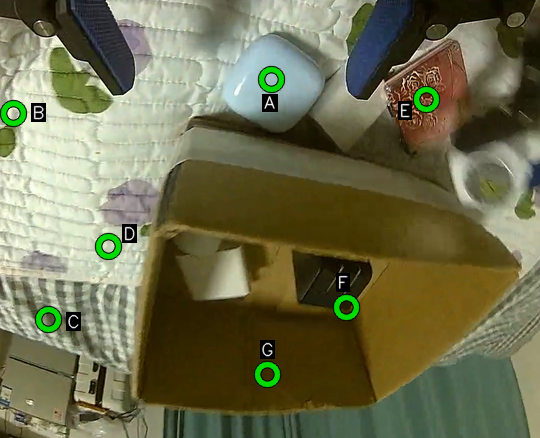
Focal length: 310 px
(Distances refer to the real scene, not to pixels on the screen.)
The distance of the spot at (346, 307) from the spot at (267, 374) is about 4 in.
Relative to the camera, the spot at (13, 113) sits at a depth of 5 in.
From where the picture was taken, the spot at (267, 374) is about 10 in away.
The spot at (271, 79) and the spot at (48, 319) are 13 in apart.
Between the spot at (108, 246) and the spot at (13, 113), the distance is 5 in.
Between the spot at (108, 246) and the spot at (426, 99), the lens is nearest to the spot at (426, 99).
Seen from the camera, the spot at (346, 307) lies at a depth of 8 in.
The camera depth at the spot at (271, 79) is 6 in.
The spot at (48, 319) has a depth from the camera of 10 in.
